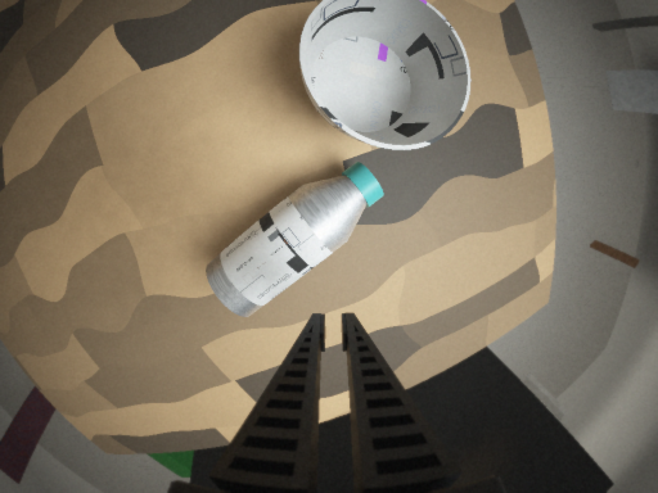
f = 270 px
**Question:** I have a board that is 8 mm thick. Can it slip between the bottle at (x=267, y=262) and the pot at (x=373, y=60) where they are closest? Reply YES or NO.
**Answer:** YES.

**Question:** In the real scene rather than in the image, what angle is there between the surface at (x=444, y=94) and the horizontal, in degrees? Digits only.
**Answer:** 80

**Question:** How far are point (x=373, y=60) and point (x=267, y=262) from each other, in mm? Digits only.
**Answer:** 165

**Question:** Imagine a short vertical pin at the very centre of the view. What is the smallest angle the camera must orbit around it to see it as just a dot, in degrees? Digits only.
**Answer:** 22

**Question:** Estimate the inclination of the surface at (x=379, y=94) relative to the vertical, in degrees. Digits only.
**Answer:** 90

